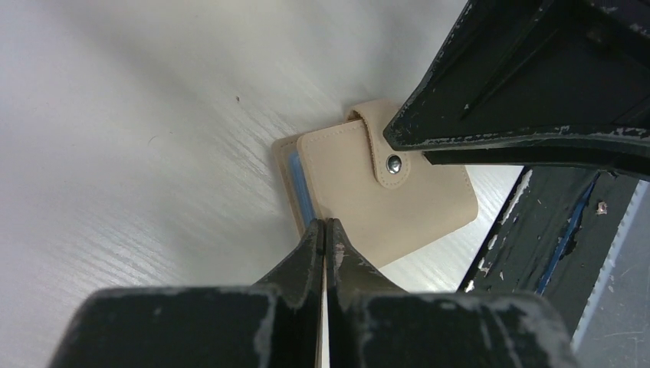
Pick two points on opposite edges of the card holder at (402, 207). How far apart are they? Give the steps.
True size ≈ 7.5 cm
Edges: (346, 121), (406, 254)
Size in the image = √((406 - 346)² + (254 - 121)²) = 146 px
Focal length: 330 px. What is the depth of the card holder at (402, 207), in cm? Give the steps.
Distance = focal length × true size / size in the image = 330 × 7.5 / 146 = 17.0 cm
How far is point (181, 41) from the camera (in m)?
0.14
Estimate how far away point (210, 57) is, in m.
0.15
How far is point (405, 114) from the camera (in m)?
0.14
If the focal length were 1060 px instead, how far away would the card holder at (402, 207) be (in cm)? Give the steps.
Distance = focal length × true size / size in the image = 1060 × 7.5 / 146 = 54.5 cm
